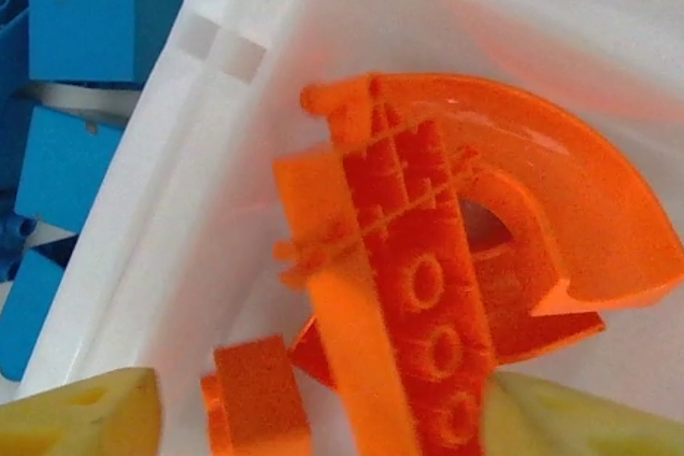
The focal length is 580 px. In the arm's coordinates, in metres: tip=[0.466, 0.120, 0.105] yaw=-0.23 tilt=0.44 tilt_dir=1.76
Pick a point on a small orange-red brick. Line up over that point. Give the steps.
Small orange-red brick: at (261, 434)
Spot straight below the gripper: (340, 362)
Offset right in the image: about -0.023 m
Offset up in the image: about -0.029 m
Image right, in the arm's axes = (cos(yaw), sin(yaw)) = (cos(-0.23), sin(-0.23)) = (0.974, -0.228)
Image up, in the arm's axes = (-sin(yaw), cos(yaw)) = (0.228, 0.974)
Move = offset right * image right + offset up * image up = -0.023 * (0.974, -0.228) + (-0.029) * (0.228, 0.974) = (-0.029, -0.023) m
New position = tip + move = (0.466, 0.120) + (-0.029, -0.023) = (0.437, 0.097) m
Length of the move = sqrt((-0.029)^2 + (-0.023)^2) = 0.037 m
Lined up before the move (within 0.02 m)? 0.037 >= 0.02, so no
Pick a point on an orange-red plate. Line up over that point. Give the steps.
Orange-red plate: at (393, 309)
Spot straight below the gripper: (340, 362)
Offset right in the image: about 0.010 m
Offset up in the image: about 0.010 m
Image right, in the arm's axes = (cos(yaw), sin(yaw)) = (cos(-0.23), sin(-0.23)) = (0.974, -0.228)
Image up, in the arm's axes = (-sin(yaw), cos(yaw)) = (0.228, 0.974)
Move = offset right * image right + offset up * image up = 0.010 * (0.974, -0.228) + 0.010 * (0.228, 0.974) = (0.012, 0.007) m
New position = tip + move = (0.466, 0.120) + (0.012, 0.007) = (0.478, 0.127) m
Length of the move = sqrt(0.012^2 + 0.007^2) = 0.014 m
Lined up before the move (within 0.02 m)? 0.014 < 0.02, so yes
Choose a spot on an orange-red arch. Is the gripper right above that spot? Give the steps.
Orange-red arch: at (568, 206)
Spot straight below the gripper: (340, 362)
Offset right in the image: about 0.048 m
Offset up in the image: about 0.028 m
Image right, in the arm's axes = (cos(yaw), sin(yaw)) = (cos(-0.23), sin(-0.23)) = (0.974, -0.228)
Image up, in the arm's axes = (-sin(yaw), cos(yaw)) = (0.228, 0.974)
Move = offset right * image right + offset up * image up = 0.048 * (0.974, -0.228) + 0.028 * (0.228, 0.974) = (0.053, 0.016) m
New position = tip + move = (0.466, 0.120) + (0.053, 0.016) = (0.519, 0.136) m
Length of the move = sqrt(0.053^2 + 0.016^2) = 0.055 m
Lined up (within 0.02 m)? 0.055 >= 0.02, so no
